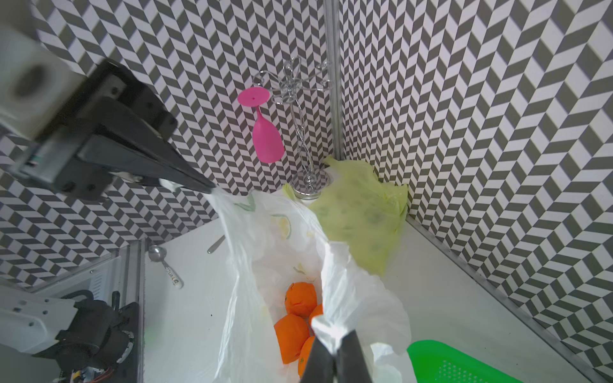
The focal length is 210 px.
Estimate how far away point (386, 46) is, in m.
0.48
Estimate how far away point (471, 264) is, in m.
0.49
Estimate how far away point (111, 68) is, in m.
0.17
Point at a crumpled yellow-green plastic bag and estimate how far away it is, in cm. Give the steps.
Location: (361, 218)
Opposite edges: (321, 191), (401, 235)
Apparent size = √((401 - 321)² + (235 - 191)²) = 91 px
Physical size ≈ 27.6 cm
Depth = focal length · physical size / apparent size = 210 · 27.6 / 91 = 63.7 cm
